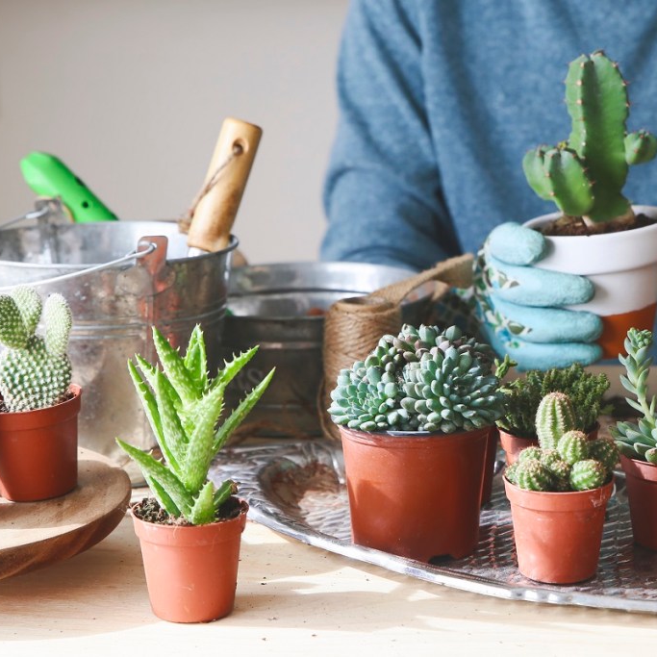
<question>What is the maximum extent of the aloe vera plant at 188,424, in m?</question>
<answer>0.102</answer>
<question>Between the small terracotta pot at 416,492 and the potted cactus at 602,204, what's closest to the camera?</question>
<answer>small terracotta pot</answer>
<question>Let me know the depth of the metal galvanized bucket at 107,306. Use m.</question>
<answer>0.977</answer>
